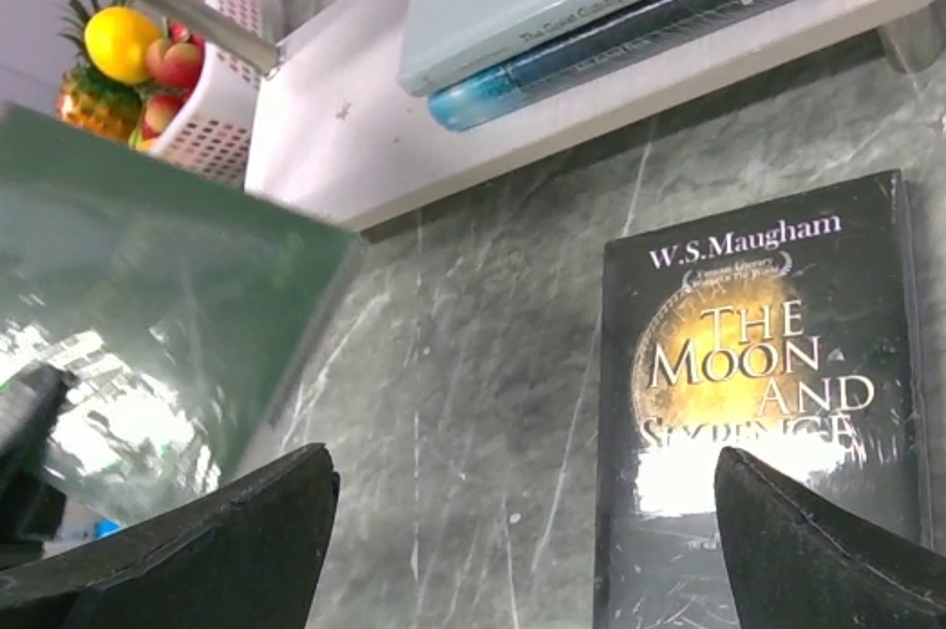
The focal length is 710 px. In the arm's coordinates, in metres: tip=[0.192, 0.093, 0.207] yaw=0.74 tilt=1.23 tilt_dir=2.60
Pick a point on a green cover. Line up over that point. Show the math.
Green cover: at (118, 268)
Spot straight below the gripper: (843, 515)
Gap right in the image ≈ -0.241 m
Gap up in the image ≈ 0.108 m
Image right, in the arm's axes = (cos(yaw), sin(yaw)) = (cos(0.74), sin(0.74)) = (0.738, 0.674)
Image up, in the arm's axes = (-sin(yaw), cos(yaw)) = (-0.674, 0.738)
Move = gap right × image right + gap up × image up = -0.241 × (0.738, 0.674) + 0.108 × (-0.674, 0.738) = (-0.251, -0.083) m
Target = tip + move = (0.192, 0.093) + (-0.251, -0.083) = (-0.059, 0.010) m
Length of the move = √((-0.251)² + (-0.083)²) = 0.264 m
Already lined up (within 0.02 m)? 0.264 ≥ 0.02, so no
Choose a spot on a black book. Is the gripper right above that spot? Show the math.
Black book: at (756, 322)
Spot straight below the gripper: (843, 515)
Gap right in the image ≈ -0.024 m
Gap up in the image ≈ 0.087 m
Image right, in the arm's axes = (cos(yaw), sin(yaw)) = (cos(0.74), sin(0.74)) = (0.738, 0.674)
Image up, in the arm's axes = (-sin(yaw), cos(yaw)) = (-0.674, 0.738)
Move = gap right × image right + gap up × image up = -0.024 × (0.738, 0.674) + 0.087 × (-0.674, 0.738) = (-0.076, 0.048) m
Target = tip + move = (0.192, 0.093) + (-0.076, 0.048) = (0.116, 0.141) m
Length of the move = √((-0.076)² + 0.048²) = 0.090 m
Lined up (within 0.02 m)? 0.090 ≥ 0.02, so no
